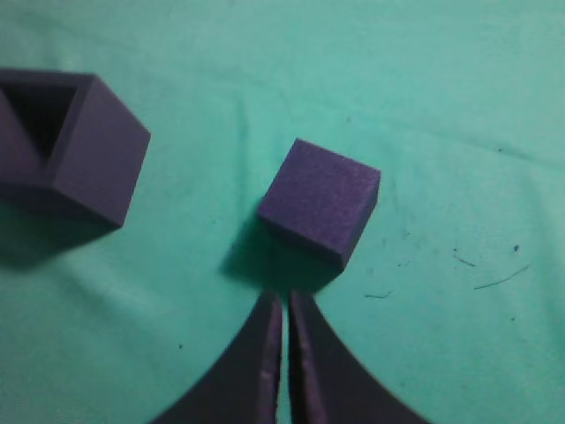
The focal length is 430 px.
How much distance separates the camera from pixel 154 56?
38.5 centimetres

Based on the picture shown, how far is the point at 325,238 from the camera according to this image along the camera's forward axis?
24.7cm

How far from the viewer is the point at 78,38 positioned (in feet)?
1.31

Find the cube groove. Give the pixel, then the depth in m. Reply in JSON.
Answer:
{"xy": [40, 111], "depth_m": 0.300}

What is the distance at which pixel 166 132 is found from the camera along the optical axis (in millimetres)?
352

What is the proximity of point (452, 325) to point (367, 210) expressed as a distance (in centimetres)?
8.9

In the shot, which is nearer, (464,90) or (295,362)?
(295,362)

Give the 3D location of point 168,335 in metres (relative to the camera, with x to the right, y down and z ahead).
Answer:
(-0.076, 0.091, 0.285)

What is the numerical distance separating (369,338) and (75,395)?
0.19m

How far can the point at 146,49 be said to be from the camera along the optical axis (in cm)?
39.0

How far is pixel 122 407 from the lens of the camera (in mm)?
270

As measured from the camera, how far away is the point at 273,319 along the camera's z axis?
0.317 ft

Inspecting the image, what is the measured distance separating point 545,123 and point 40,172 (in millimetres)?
336

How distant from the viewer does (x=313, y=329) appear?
9.2cm

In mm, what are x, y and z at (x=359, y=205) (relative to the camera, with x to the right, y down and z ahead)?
(44, 5, 252)

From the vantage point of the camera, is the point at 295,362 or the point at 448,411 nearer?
the point at 295,362

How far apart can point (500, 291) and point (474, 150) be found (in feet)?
0.33
